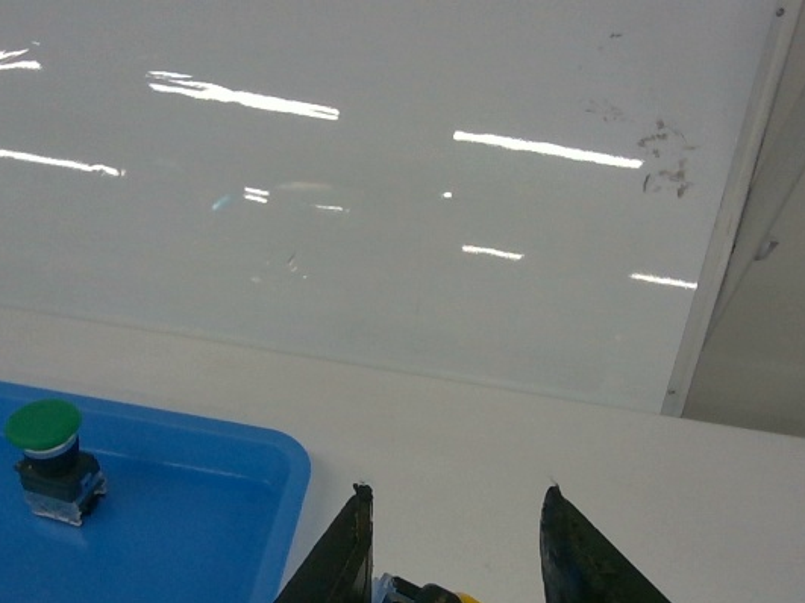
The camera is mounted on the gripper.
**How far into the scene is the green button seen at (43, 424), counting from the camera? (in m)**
0.338 meters

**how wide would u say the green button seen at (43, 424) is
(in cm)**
3.8 centimeters

